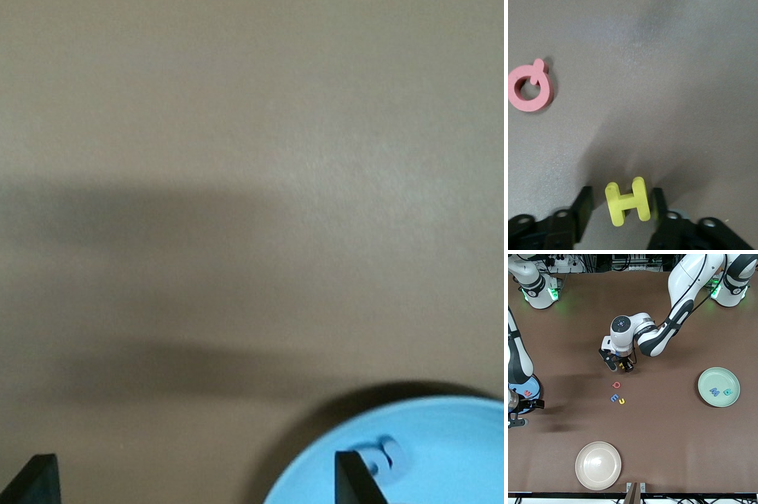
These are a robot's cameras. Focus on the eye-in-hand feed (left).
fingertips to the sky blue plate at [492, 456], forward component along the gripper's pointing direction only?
7.3 cm

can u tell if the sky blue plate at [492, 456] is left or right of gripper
right

